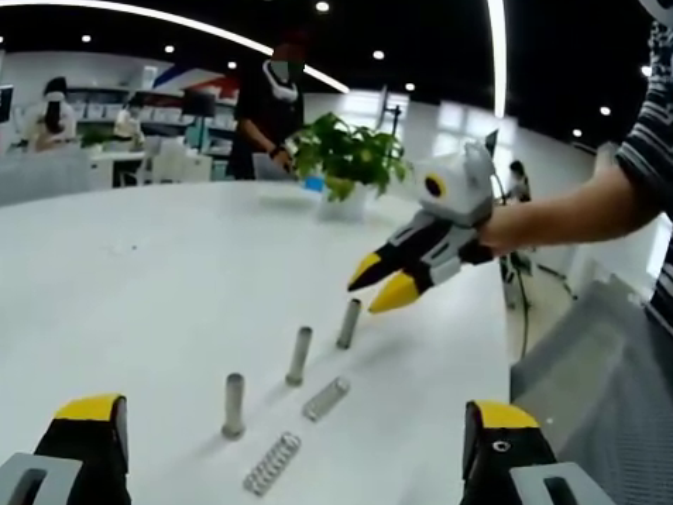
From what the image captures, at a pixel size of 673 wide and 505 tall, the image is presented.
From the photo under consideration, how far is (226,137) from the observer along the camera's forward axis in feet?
13.694

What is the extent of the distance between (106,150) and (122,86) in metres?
1.870

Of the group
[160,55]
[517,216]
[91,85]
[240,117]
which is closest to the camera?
[517,216]

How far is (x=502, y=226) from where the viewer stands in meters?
0.288

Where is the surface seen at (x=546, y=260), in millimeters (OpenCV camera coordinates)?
(3330, 87, 3863)

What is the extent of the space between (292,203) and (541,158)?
440.5cm

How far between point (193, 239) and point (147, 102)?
4744 millimetres

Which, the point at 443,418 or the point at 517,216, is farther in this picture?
the point at 517,216

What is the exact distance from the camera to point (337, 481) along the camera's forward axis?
16.0cm

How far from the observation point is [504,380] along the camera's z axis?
0.300 m

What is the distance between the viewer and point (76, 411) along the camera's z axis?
61 mm

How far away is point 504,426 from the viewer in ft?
0.257

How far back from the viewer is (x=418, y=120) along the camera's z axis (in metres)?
4.380

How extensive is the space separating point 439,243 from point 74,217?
2.470ft

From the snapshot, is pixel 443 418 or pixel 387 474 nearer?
pixel 387 474

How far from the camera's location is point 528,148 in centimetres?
371.3

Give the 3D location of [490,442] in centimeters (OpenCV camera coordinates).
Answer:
(5.0, 5.8, 7.1)

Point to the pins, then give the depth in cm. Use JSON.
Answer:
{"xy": [233, 405], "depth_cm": 16.5}
